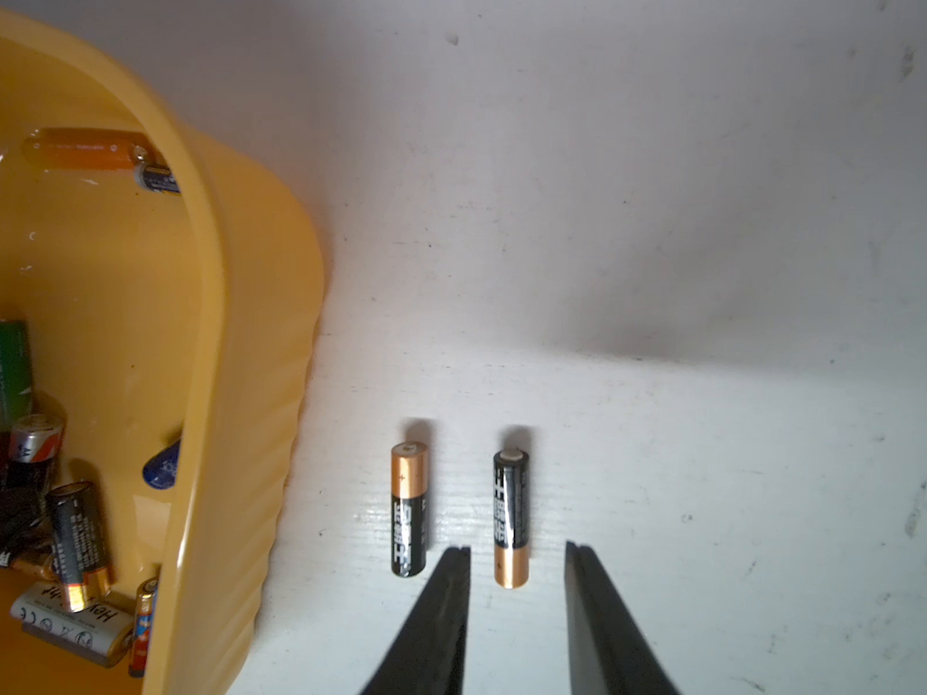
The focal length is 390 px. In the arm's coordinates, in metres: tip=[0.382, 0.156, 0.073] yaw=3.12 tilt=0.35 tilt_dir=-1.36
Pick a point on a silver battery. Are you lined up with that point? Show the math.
Silver battery: at (70, 620)
Where the gripper would land: (524, 475)
Gap right in the image ≈ -0.193 m
Gap up in the image ≈ -0.069 m
Image right, in the arm's axes = (cos(yaw), sin(yaw)) = (cos(3.12), sin(3.12)) = (-1.000, 0.022)
Image up, in the arm's axes = (-sin(yaw), cos(yaw)) = (-0.022, -1.000)
Move = gap right * image right + gap up * image up = -0.193 * (-1.000, 0.022) + (-0.069) * (-0.022, -1.000) = (0.195, 0.065) m
Goal = tip + move = (0.382, 0.156) + (0.195, 0.065) = (0.577, 0.221) m
Distance to move = sqrt(0.195^2 + 0.065^2) = 0.206 m
Lined up (within 0.02 m)? 0.206 >= 0.02, so no
